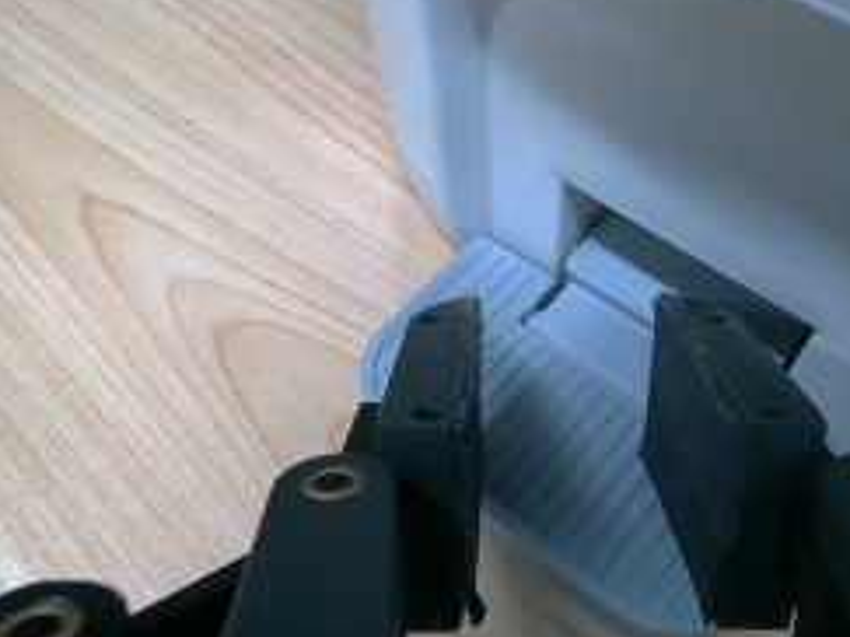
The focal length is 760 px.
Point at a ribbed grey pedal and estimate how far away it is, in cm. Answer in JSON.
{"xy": [571, 495], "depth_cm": 9.4}
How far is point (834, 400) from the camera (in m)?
0.088
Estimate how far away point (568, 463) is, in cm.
9.7
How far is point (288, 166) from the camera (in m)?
0.158
